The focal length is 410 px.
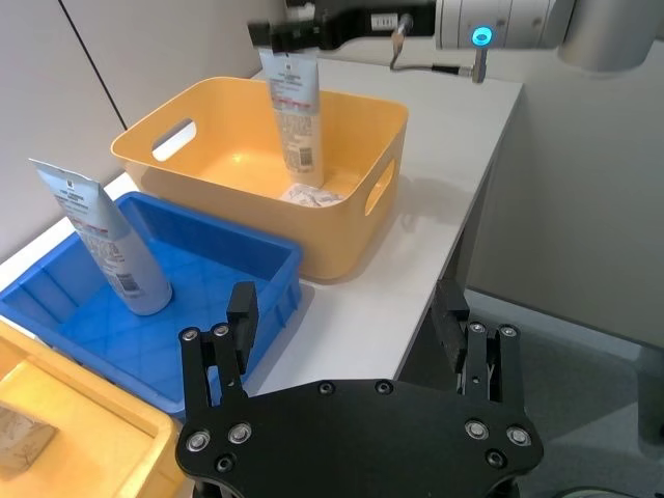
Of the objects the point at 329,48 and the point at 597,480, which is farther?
the point at 597,480

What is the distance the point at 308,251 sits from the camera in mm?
408

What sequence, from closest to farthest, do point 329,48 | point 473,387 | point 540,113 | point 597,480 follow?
point 473,387
point 329,48
point 540,113
point 597,480

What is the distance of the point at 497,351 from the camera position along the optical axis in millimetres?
144

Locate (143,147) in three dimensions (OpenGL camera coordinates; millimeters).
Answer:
(-226, 122, -488)

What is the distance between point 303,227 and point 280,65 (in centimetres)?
16.6

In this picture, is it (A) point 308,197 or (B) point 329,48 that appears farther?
(A) point 308,197

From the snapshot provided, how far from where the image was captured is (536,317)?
121.1 cm

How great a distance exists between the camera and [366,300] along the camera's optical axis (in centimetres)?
43.8

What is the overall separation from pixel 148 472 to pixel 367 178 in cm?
29.2

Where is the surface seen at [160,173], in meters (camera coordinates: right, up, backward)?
(-0.178, 0.079, -0.422)

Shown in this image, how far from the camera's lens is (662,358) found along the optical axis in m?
1.137

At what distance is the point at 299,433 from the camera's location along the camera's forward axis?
10.7 cm

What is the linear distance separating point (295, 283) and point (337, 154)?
217mm

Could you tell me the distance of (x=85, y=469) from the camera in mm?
335

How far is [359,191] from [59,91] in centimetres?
39.6

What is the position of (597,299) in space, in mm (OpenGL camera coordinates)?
(674, -127, -1026)

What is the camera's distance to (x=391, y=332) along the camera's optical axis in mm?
410

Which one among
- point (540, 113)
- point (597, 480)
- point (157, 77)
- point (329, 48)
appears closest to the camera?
point (329, 48)

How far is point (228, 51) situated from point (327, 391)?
2.515 ft

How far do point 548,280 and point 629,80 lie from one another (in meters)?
0.531

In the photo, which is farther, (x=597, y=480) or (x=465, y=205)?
(x=597, y=480)

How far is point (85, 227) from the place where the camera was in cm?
34.3
